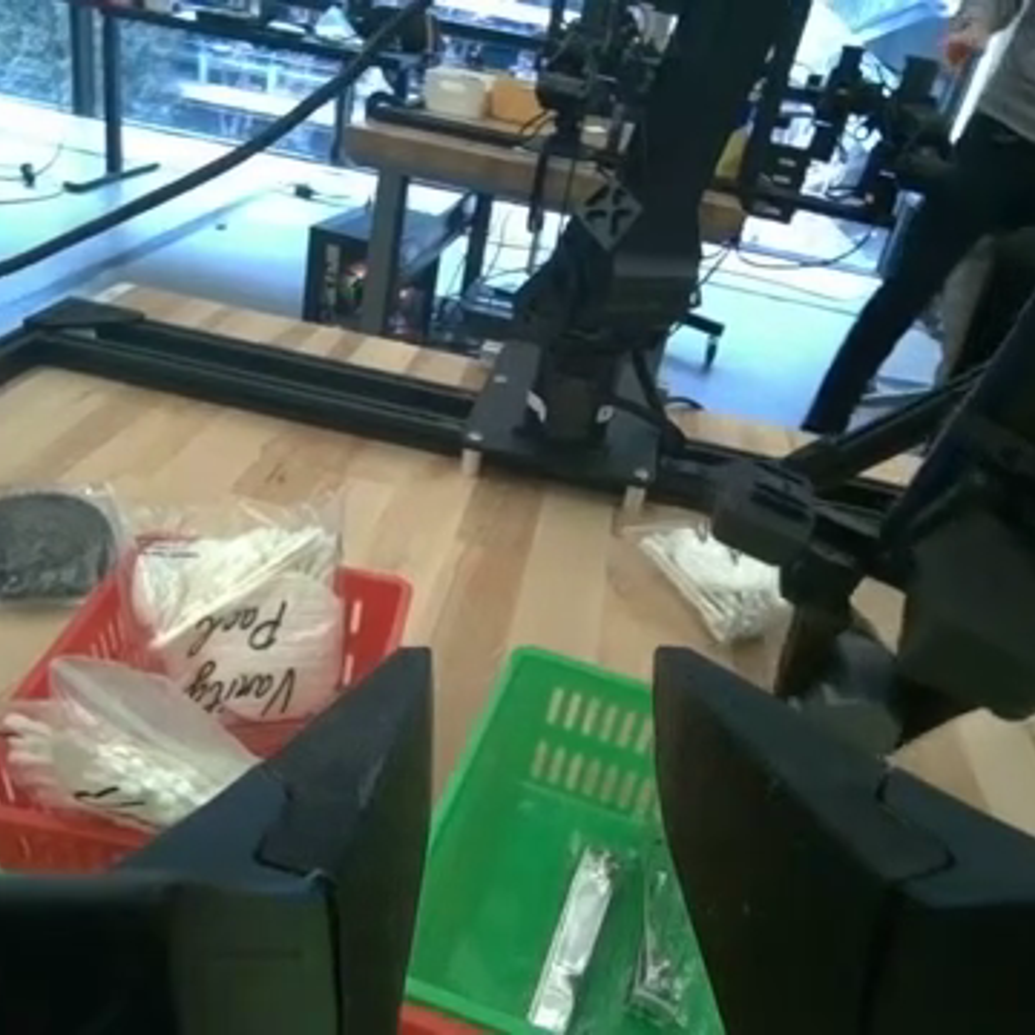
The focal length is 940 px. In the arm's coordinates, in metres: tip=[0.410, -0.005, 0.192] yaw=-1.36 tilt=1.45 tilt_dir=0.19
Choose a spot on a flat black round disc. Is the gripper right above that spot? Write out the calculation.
Flat black round disc: pixel (30, 539)
Where the gripper would land: below the image
Offset right in the image ≈ -0.199 m
Offset up in the image ≈ 0.308 m
Image right, in the arm's axes = (cos(yaw), sin(yaw)) = (cos(-1.36), sin(-1.36)) = (0.209, -0.978)
Image up, in the arm's axes = (-sin(yaw), cos(yaw)) = (0.978, 0.209)
Move = offset right × image right + offset up × image up = -0.199 × (0.209, -0.978) + 0.308 × (0.978, 0.209) = (0.260, 0.259) m
New position = tip + move = (0.410, -0.005) + (0.260, 0.259) = (0.670, 0.254) m
Length of the move = √(0.260² + 0.259²) = 0.367 m
Lined up (within 0.02 m)? 0.367 ≥ 0.02, so no
